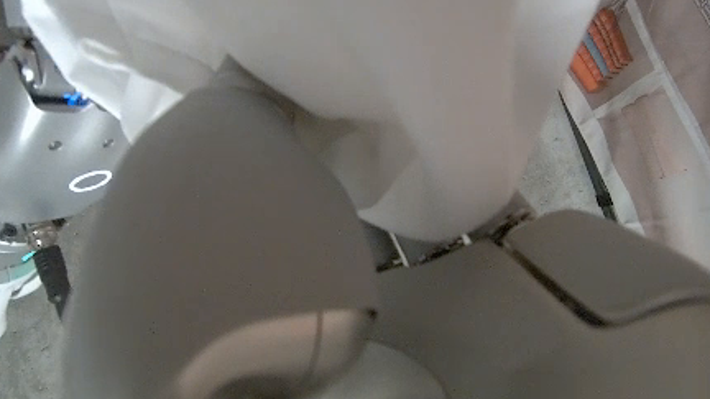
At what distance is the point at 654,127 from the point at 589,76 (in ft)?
0.505

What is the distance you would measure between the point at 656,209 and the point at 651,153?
9.6cm

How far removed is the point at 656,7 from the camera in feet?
1.883

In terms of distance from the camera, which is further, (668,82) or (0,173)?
(668,82)

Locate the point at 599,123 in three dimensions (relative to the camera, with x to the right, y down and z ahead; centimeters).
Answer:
(48.3, -14.0, 75.0)

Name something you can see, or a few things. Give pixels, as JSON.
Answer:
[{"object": "cloth", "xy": [360, 25]}]

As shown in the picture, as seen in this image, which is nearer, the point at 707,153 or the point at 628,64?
the point at 707,153

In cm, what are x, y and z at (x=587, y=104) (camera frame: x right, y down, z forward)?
(47.1, -18.1, 76.4)

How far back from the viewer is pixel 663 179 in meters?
0.660

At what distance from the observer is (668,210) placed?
671 millimetres

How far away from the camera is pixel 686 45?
1.818ft

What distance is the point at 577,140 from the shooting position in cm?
81.8

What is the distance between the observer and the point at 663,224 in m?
0.687

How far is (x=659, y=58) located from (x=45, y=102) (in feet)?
2.550

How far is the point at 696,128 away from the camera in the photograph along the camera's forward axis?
58.1 cm

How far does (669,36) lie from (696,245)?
0.317 m

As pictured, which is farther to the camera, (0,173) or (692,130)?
(692,130)

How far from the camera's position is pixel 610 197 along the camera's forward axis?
0.783m
